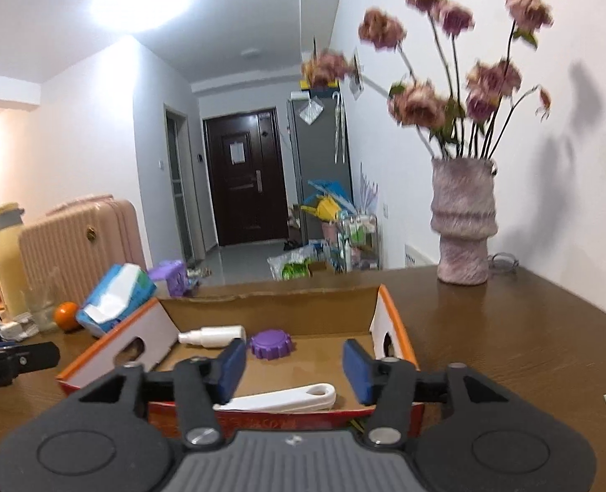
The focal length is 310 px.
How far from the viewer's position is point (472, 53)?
64.0 centimetres

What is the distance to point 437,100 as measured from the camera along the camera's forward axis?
0.354 metres

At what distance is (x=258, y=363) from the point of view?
36.2cm

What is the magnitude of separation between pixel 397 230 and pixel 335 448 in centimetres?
175.1

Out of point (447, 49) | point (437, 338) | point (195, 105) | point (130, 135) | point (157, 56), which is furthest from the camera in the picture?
point (195, 105)

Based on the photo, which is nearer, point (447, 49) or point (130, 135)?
point (447, 49)

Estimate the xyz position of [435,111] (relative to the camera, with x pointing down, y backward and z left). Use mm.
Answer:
(-181, -356, -174)

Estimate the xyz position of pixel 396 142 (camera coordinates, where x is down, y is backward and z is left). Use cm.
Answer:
(-56.0, -155.0, -49.8)

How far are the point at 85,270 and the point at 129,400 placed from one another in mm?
619

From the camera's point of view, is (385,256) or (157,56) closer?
(385,256)

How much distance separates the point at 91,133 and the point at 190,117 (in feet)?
6.280

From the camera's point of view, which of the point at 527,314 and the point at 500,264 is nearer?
the point at 527,314

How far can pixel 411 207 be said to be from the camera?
1439 mm

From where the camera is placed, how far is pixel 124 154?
97.59 inches

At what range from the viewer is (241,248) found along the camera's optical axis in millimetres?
4772

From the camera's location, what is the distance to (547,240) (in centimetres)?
50.5

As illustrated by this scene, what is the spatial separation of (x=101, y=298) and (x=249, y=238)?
4.581 m

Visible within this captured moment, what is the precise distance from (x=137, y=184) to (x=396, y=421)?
299.4 cm

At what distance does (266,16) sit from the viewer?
2.524 m

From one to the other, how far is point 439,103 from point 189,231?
13.301 ft

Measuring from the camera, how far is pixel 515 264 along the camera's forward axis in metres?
0.572

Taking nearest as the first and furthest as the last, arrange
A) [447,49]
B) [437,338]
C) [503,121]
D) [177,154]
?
[437,338] → [503,121] → [447,49] → [177,154]

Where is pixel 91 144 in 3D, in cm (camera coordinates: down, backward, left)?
(-106.6, -243.2, 207.4)
